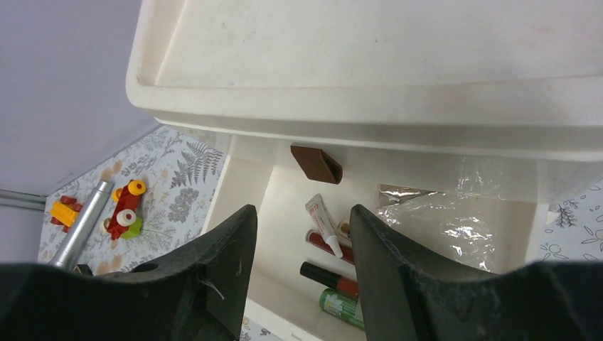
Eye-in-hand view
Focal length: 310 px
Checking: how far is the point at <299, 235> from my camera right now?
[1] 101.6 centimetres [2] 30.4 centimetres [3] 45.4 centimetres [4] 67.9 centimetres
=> [2] 30.4 centimetres
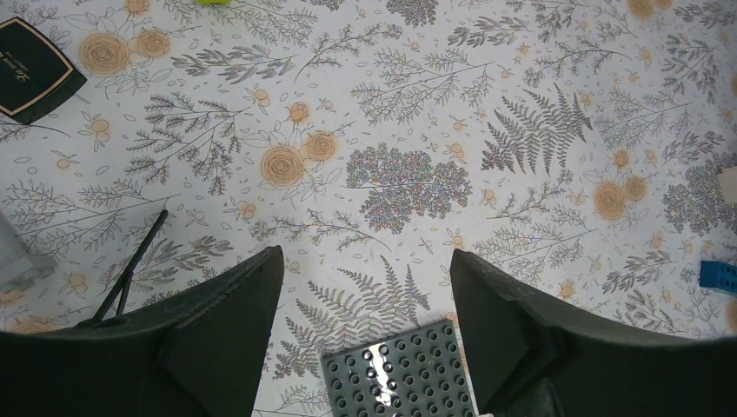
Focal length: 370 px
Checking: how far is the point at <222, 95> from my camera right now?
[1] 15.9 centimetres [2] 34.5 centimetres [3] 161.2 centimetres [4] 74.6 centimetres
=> [2] 34.5 centimetres
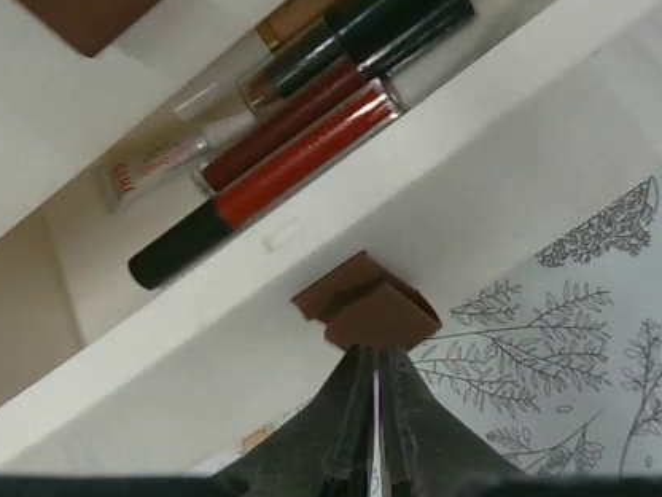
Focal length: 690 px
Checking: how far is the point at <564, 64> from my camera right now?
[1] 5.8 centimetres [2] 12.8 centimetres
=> [2] 12.8 centimetres
